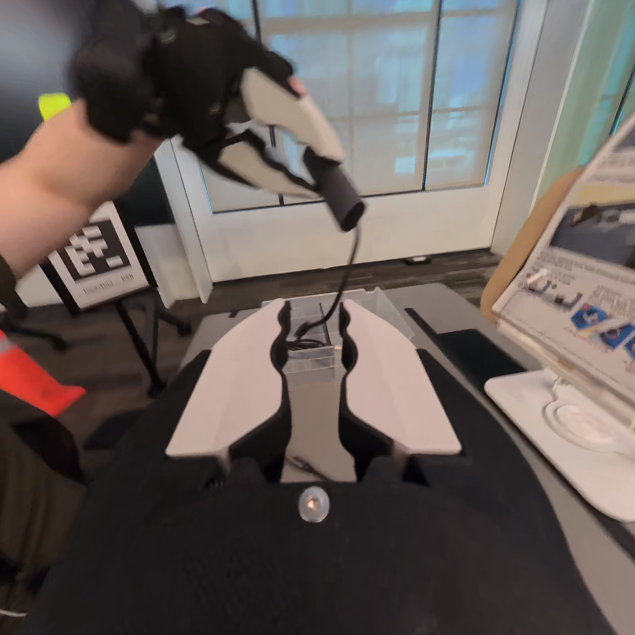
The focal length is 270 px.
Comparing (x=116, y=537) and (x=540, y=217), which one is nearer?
(x=116, y=537)

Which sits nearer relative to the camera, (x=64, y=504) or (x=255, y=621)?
(x=255, y=621)

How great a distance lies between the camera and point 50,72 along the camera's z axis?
1033 mm

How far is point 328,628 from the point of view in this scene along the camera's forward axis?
37mm

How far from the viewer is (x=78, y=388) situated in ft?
5.327

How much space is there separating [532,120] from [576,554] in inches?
141.06

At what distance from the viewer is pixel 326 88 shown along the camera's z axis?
242.0 cm

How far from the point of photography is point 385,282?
107.99 inches

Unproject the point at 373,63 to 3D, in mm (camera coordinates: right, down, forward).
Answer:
(499, -2260, 2385)

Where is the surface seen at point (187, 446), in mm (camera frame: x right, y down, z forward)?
(-31, 31, 64)

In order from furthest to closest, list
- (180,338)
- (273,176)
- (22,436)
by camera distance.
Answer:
1. (180,338)
2. (22,436)
3. (273,176)

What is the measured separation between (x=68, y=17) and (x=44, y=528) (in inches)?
62.66

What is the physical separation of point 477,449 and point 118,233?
1.033m

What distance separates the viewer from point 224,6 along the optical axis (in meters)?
2.084

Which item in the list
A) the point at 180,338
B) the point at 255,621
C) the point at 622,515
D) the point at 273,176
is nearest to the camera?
the point at 255,621

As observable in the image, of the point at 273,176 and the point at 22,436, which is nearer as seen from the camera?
the point at 273,176

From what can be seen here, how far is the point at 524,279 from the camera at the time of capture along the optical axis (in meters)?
0.392

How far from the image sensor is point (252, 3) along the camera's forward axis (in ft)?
6.892

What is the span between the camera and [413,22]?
2.292m

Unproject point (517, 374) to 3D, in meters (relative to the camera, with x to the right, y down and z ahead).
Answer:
(0.367, 0.104, 0.492)

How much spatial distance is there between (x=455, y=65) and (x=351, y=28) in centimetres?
101.8

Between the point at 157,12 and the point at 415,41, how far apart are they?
3.266m

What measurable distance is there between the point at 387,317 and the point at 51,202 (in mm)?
557
